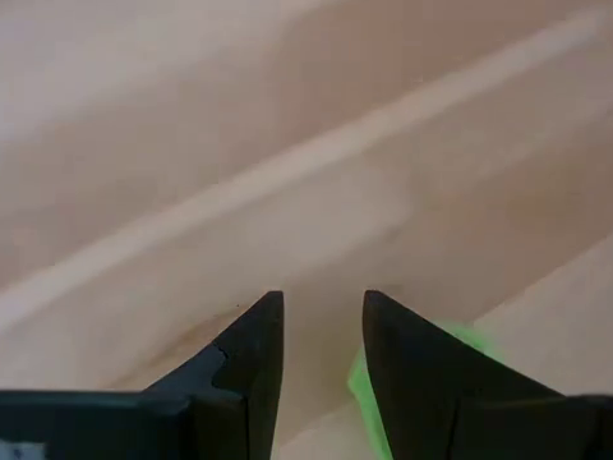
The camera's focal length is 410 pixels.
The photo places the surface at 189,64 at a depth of sixteen centimetres.
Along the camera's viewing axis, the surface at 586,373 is eighteen centimetres out.
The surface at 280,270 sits sixteen centimetres from the camera.
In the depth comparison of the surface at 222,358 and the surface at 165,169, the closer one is the surface at 222,358.
